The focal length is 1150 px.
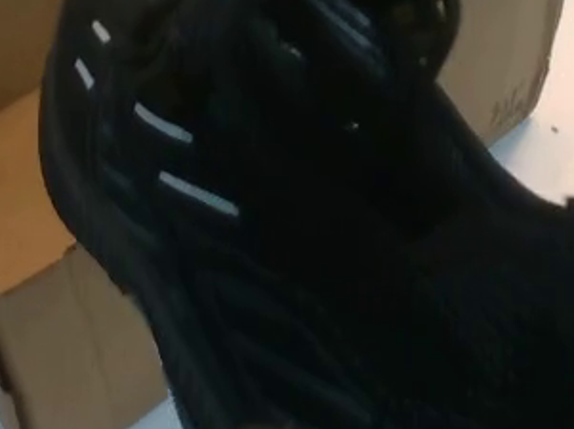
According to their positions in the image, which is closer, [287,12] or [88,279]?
[287,12]

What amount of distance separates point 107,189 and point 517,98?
14.30 inches

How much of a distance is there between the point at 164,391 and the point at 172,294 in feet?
0.871

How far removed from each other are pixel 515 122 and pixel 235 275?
0.390 meters

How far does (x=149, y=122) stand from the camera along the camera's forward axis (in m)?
0.248

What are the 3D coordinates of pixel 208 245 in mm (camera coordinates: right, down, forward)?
(-16, 6, 235)

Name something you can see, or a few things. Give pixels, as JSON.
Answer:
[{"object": "shoe", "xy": [382, 330]}]

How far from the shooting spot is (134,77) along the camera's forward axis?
25.3cm

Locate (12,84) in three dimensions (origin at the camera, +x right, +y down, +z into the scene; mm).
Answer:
(-148, -70, 620)

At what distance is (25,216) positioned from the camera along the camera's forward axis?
0.570 meters

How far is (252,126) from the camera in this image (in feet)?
0.782

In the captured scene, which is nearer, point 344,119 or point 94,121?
point 344,119

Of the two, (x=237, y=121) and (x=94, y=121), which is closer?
(x=237, y=121)

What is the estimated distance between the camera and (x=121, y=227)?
250 mm

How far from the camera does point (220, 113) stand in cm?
24.0

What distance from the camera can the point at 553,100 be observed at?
2.001 ft

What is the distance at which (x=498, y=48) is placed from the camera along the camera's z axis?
53.0 cm

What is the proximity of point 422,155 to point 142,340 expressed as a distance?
0.800 feet
